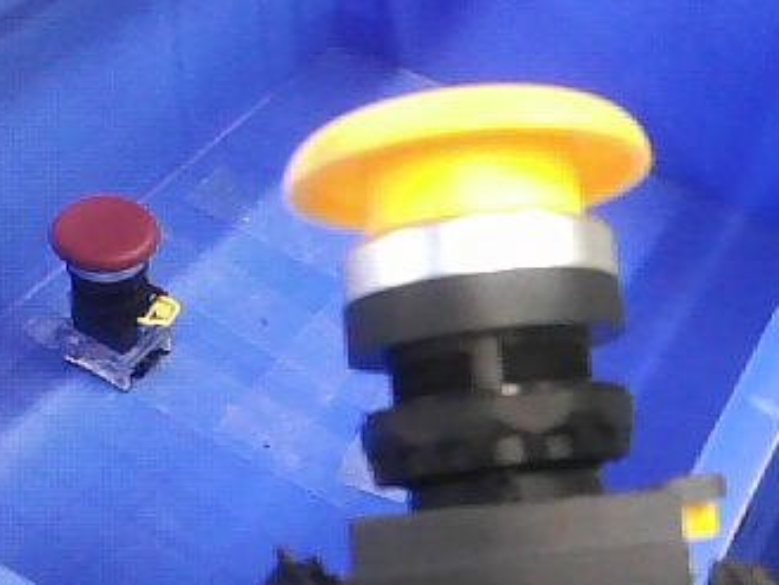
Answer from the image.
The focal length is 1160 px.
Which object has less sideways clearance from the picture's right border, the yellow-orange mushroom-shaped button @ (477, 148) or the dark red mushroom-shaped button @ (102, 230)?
the yellow-orange mushroom-shaped button
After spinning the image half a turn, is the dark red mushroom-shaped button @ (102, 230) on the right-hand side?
yes
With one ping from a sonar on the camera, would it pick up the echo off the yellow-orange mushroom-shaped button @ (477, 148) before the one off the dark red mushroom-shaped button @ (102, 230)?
yes
